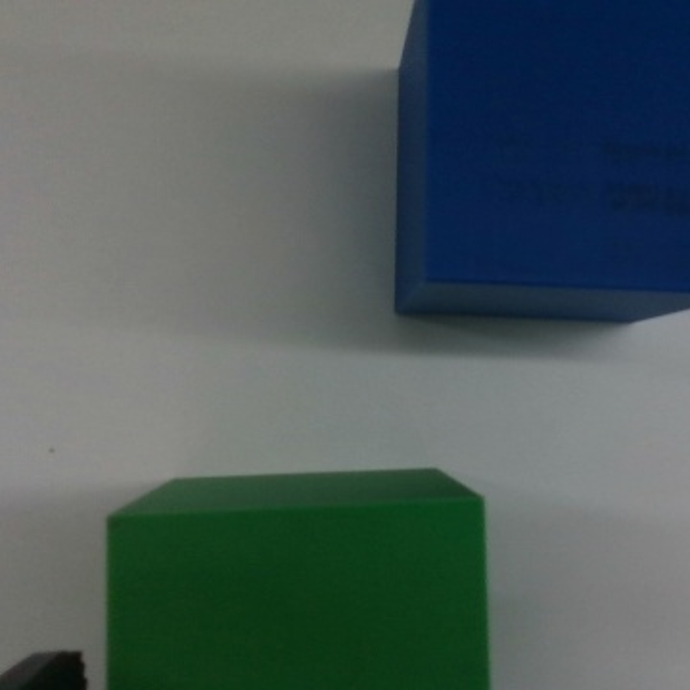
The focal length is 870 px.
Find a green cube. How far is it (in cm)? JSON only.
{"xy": [298, 577], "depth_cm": 11.2}
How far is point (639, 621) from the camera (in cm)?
17.2
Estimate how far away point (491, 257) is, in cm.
11.6
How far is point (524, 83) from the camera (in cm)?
11.5
